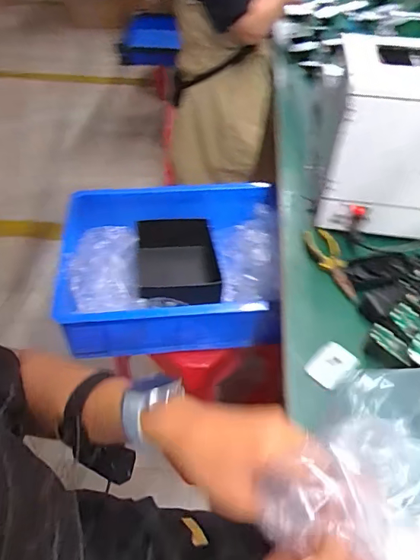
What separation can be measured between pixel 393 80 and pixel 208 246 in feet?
1.934

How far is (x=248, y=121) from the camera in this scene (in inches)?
53.92

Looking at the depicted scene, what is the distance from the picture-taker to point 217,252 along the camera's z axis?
1.083 metres

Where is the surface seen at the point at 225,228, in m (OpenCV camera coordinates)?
(0.038, -0.125, 1.062)

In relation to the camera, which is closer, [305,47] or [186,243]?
[186,243]

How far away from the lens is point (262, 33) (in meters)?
1.205

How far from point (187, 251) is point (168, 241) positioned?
0.177 feet

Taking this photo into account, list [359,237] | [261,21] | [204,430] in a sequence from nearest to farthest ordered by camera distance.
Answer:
[204,430], [359,237], [261,21]

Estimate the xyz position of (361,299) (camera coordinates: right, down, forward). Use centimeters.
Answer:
(22.8, 2.9, 65.8)

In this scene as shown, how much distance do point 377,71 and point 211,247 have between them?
0.587m

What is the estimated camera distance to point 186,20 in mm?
1262

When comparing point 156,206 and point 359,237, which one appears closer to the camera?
point 359,237

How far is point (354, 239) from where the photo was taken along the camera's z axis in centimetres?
73.8

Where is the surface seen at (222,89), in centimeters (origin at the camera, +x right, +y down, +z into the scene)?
(4.0, -60.9, 139.0)

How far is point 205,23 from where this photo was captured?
4.097ft

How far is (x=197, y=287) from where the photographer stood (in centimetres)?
94.0

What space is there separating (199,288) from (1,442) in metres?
0.493

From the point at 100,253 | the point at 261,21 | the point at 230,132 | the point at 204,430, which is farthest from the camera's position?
the point at 230,132

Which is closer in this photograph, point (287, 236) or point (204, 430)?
point (204, 430)

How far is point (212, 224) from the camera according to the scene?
1.061 m

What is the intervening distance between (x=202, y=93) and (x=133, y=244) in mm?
740

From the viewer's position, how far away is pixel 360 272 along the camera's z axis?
2.264 ft

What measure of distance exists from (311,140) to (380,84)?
0.366 m
